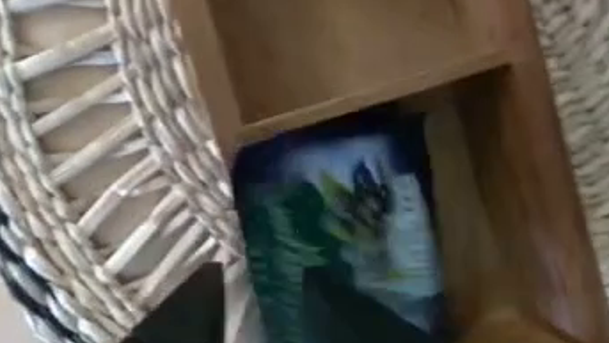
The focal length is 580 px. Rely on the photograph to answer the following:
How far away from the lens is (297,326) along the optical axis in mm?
126

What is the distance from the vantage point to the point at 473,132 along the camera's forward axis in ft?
0.52

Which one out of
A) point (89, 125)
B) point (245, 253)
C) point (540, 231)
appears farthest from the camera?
point (89, 125)

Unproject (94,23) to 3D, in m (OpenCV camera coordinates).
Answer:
(-0.066, -0.047, 0.176)

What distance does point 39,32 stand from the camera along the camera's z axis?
0.17 m

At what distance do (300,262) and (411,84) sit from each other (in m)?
0.05

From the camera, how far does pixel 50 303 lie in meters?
0.18

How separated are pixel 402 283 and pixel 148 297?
0.09 metres

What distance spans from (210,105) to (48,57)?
75mm

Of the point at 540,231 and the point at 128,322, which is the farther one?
the point at 128,322

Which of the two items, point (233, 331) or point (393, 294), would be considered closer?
point (393, 294)

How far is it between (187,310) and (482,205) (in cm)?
10.0

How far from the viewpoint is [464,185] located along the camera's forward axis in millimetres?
159

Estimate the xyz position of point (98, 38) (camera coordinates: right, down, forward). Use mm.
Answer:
(-65, -42, 175)

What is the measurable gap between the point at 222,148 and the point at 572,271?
0.292ft

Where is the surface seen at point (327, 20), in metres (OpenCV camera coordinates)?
(0.006, -0.044, 0.172)

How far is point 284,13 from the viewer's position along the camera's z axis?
0.558ft

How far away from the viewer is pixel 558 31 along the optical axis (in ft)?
0.64

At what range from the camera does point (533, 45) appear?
143 millimetres

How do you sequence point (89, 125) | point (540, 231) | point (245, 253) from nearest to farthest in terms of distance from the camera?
point (245, 253), point (540, 231), point (89, 125)

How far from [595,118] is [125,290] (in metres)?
0.16

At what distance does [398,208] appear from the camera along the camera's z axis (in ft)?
0.46

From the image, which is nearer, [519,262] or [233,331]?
[519,262]
